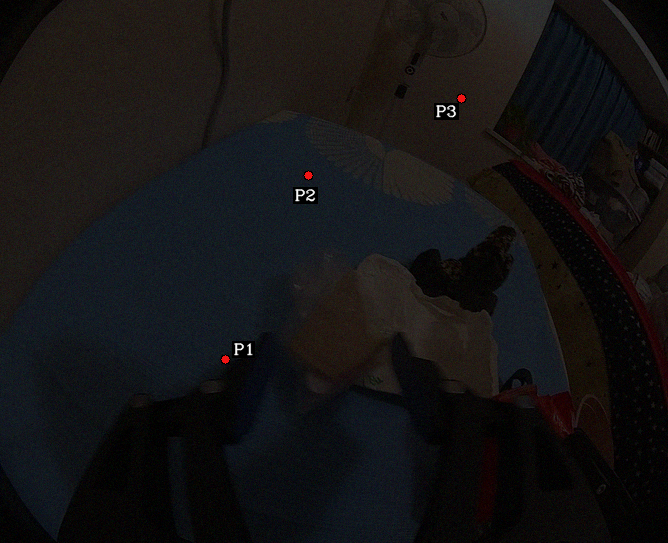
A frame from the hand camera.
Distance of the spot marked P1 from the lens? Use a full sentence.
Seen from the camera, the spot marked P1 lies at a depth of 11.5 centimeters.

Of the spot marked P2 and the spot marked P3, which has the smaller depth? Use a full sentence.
Of the spot marked P2 and the spot marked P3, the one in front from the camera's view is the spot marked P2.

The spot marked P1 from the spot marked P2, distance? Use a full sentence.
The spot marked P2 lies at a distance from the spot marked P1 of about 21.2 centimeters.

